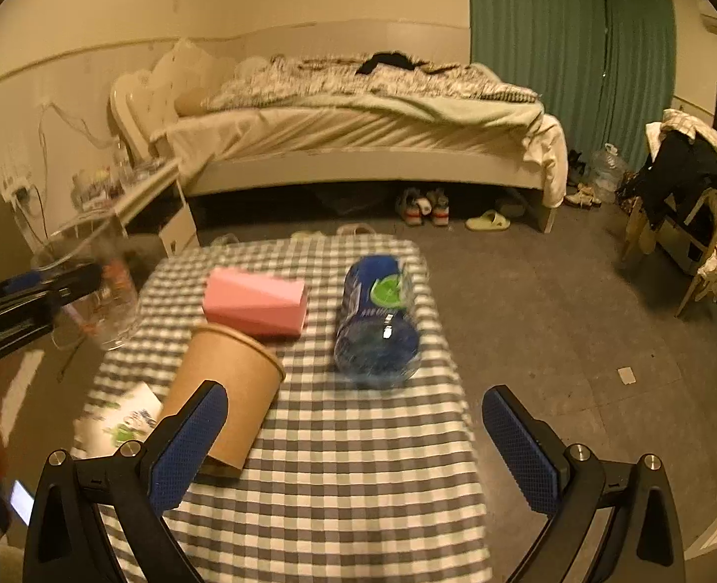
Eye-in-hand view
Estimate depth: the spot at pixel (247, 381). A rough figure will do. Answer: 198 mm.
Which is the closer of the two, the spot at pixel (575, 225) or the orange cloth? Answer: No orange cloth in view.
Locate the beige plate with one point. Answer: Beige plate not found.
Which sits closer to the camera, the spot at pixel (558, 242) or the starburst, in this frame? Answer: Not in this picture.
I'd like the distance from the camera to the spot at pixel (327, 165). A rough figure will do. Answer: 1214 mm.
